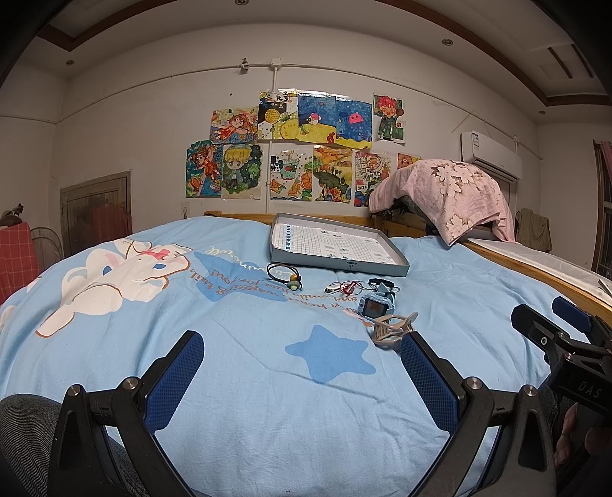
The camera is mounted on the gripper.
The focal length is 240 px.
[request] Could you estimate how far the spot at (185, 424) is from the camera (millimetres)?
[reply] ~147 mm
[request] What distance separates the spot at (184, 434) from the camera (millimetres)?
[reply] ~138 mm
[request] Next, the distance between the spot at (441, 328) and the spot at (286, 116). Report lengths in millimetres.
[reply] ~1472 mm
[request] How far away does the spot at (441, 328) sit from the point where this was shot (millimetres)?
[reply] ~290 mm
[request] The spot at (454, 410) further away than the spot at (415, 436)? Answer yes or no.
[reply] no
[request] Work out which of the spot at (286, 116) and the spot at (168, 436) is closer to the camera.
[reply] the spot at (168, 436)
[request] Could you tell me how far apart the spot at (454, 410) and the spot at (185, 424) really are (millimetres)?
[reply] ~194 mm
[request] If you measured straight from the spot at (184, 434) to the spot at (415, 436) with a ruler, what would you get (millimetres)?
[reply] ~194 mm
